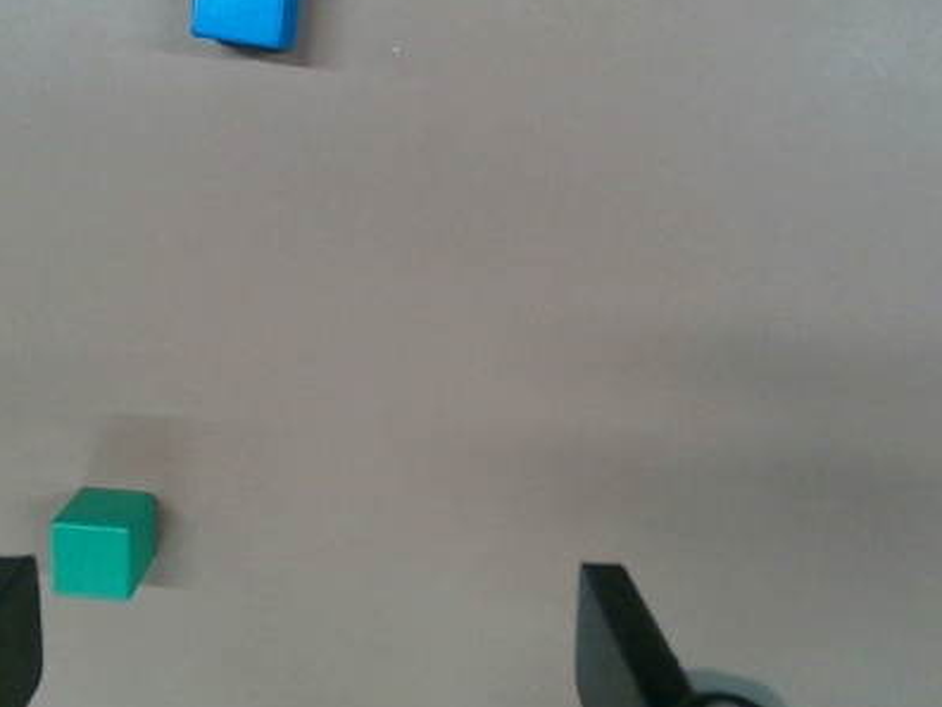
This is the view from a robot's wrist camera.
Without touching the camera, which way should the green cube at (105, 527) be moved sideways so that it's centred horizontally in the frame? -> right
Is the green cube at (105, 527) broader than 0.03 m? True or false? -> True
